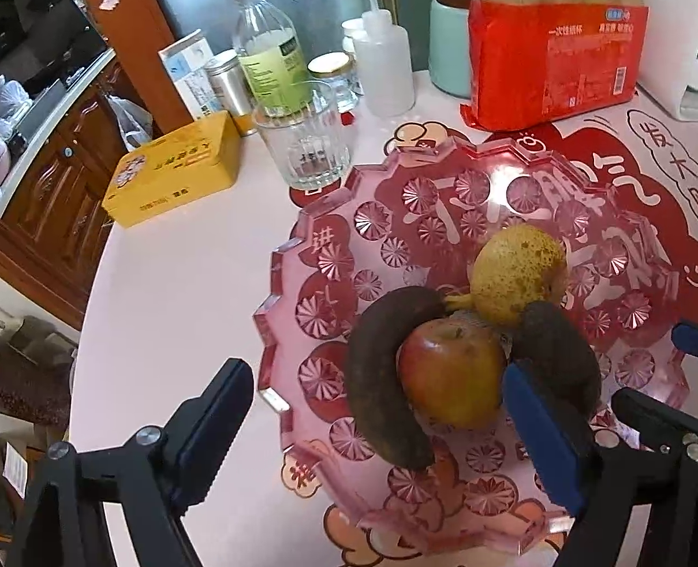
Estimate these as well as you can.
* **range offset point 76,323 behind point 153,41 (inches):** 24
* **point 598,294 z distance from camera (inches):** 8
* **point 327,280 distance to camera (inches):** 10
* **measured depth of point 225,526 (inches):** 8
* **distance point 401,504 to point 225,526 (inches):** 6
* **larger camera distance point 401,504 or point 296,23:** point 296,23
